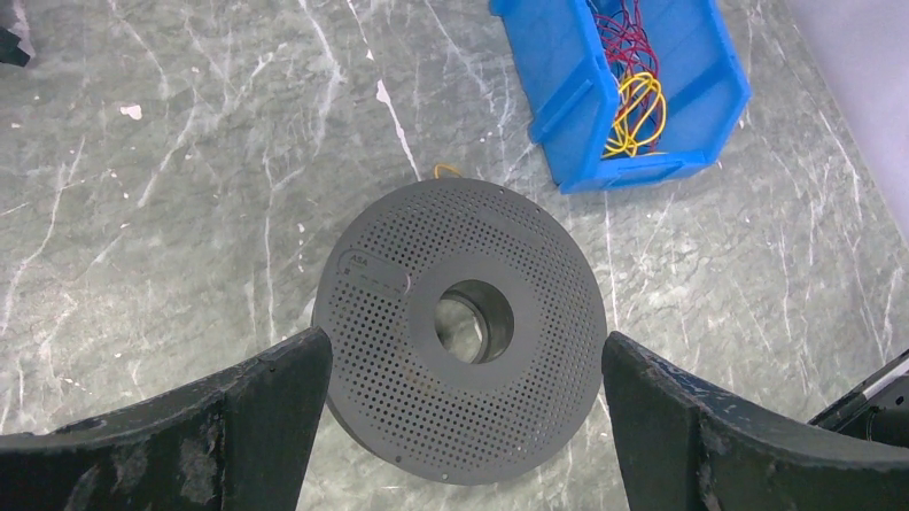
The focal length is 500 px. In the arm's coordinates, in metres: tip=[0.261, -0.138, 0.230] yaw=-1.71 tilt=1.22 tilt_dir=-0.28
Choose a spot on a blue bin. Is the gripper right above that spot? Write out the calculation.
Blue bin: at (552, 33)
Spot straight below the gripper: (377, 382)
Offset right in the picture ≈ 0.118 m
Offset up in the picture ≈ 0.285 m
Picture right, in the arm's axes = (cos(yaw), sin(yaw)) = (cos(-1.71), sin(-1.71)) = (-0.139, -0.990)
Picture up, in the arm's axes = (-sin(yaw), cos(yaw)) = (0.990, -0.139)
Move = offset right × picture right + offset up × picture up = 0.118 × (-0.139, -0.990) + 0.285 × (0.990, -0.139) = (0.266, -0.156) m
New position = tip + move = (0.261, -0.138) + (0.266, -0.156) = (0.527, -0.294) m
Length of the move = √(0.266² + (-0.156)²) = 0.308 m
Lined up (within 0.02 m)? 0.308 ≥ 0.02, so no
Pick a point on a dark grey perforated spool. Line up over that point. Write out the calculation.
Dark grey perforated spool: at (464, 422)
Spot straight below the gripper: (377, 382)
Offset right in the picture ≈ 0.054 m
Offset up in the picture ≈ -0.021 m
Picture right, in the arm's axes = (cos(yaw), sin(yaw)) = (cos(-1.71), sin(-1.71)) = (-0.139, -0.990)
Picture up, in the arm's axes = (-sin(yaw), cos(yaw)) = (0.990, -0.139)
Move = offset right × picture right + offset up × picture up = 0.054 × (-0.139, -0.990) + (-0.021) × (0.990, -0.139) = (-0.028, -0.051) m
New position = tip + move = (0.261, -0.138) + (-0.028, -0.051) = (0.233, -0.189) m
Length of the move = √((-0.028)² + (-0.051)²) = 0.058 m
Already lined up (within 0.02 m)? 0.058 ≥ 0.02, so no
